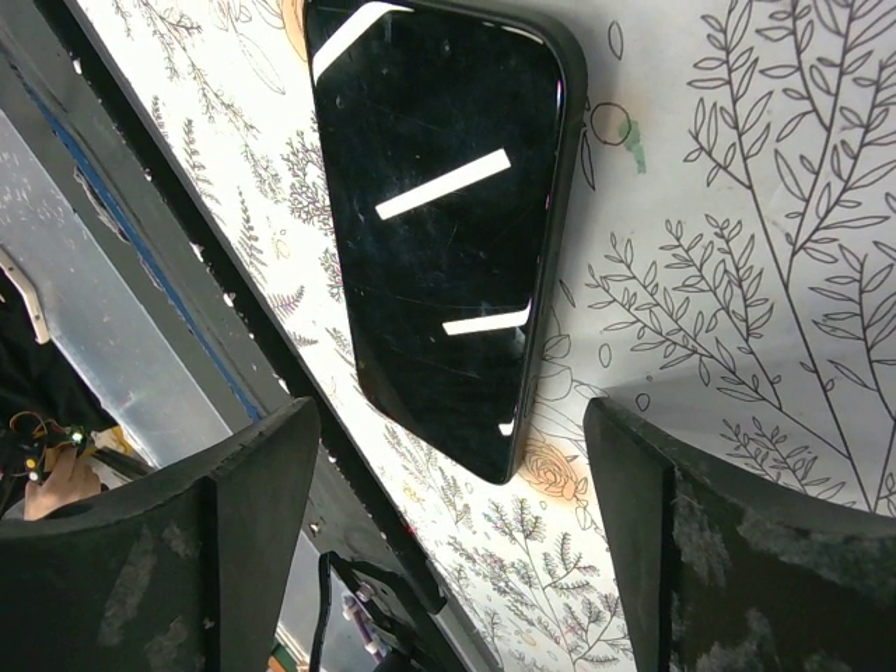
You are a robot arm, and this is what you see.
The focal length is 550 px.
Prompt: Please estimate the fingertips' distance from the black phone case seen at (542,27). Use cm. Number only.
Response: 9

